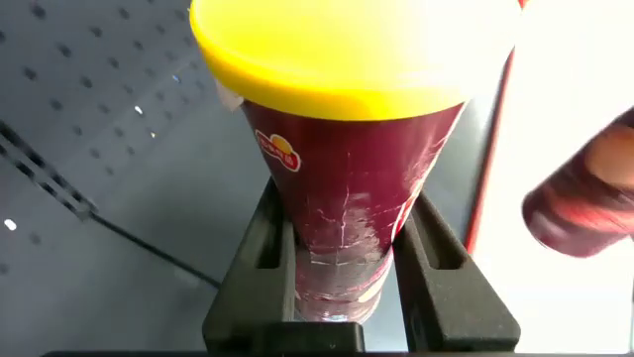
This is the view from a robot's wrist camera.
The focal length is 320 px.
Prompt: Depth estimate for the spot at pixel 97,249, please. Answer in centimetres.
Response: 25.7

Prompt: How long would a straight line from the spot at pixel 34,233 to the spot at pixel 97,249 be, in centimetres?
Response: 4.3

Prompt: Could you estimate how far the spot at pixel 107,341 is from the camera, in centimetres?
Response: 22.3

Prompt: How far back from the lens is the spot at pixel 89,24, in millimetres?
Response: 227

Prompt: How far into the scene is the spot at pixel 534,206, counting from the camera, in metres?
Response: 0.228

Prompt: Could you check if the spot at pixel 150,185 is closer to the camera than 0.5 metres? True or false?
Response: true

